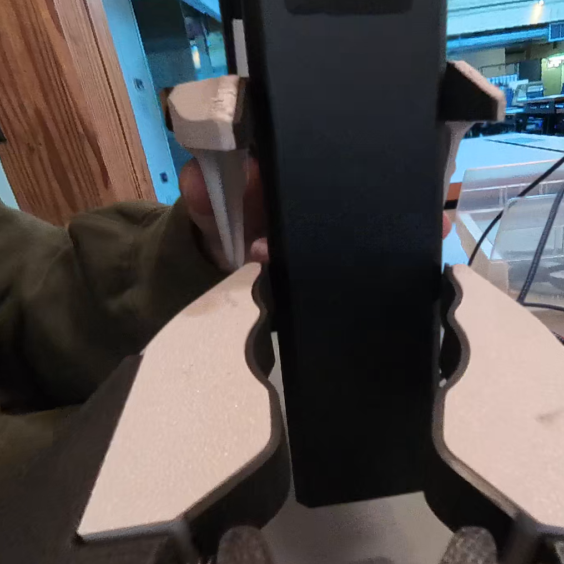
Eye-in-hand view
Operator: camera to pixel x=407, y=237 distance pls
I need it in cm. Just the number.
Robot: 11.9
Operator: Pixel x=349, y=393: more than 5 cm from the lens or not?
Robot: Yes.
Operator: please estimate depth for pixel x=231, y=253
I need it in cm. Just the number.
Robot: 15.0
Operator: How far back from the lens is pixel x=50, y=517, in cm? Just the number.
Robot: 6.8
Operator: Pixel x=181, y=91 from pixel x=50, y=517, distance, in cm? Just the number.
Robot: 10.5
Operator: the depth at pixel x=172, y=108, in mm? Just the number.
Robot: 129
